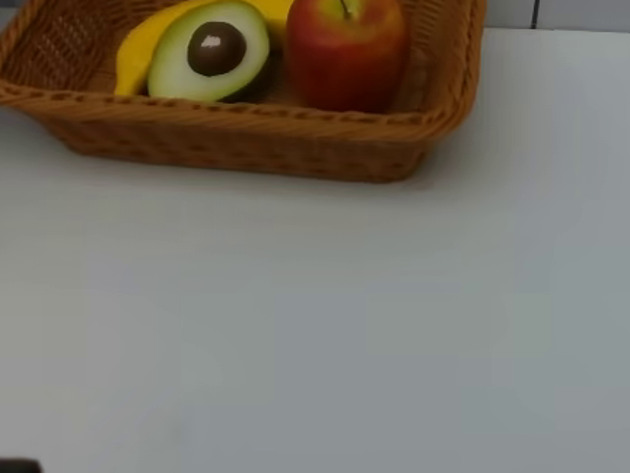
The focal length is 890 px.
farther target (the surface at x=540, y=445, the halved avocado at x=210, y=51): The halved avocado at x=210, y=51
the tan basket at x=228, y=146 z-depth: 21.6 inches
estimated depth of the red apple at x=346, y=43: 21.2 inches
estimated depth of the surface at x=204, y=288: 20.0 inches
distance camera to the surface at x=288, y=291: 19.8 inches
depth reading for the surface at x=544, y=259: 20.3 inches
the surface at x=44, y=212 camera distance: 21.9 inches
